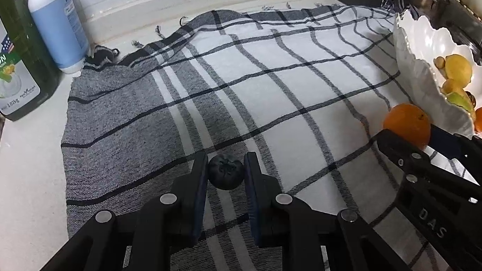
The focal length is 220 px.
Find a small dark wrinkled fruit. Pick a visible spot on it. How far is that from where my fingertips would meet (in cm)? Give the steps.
Where the fingertips would meet: at (225, 160), depth ≈ 13.1 cm
Small dark wrinkled fruit: at (225, 170), depth ≈ 12.0 cm
Forward = object depth - fingertip depth = 12.0 - 13.1 = -1.1 cm
Right of the fingertips ≈ 0.0 cm
Down from the fingertips ≈ 0.3 cm
Straight-line distance = sqrt(forward^2 + right^2 + down^2) = sqrt((-1.1)^2 + 0.0^2 + 0.3^2) = 1.1 cm
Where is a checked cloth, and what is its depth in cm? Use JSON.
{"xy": [297, 87], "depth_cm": 22.1}
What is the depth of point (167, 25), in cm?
31.9
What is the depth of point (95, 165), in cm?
16.0
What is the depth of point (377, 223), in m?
0.122
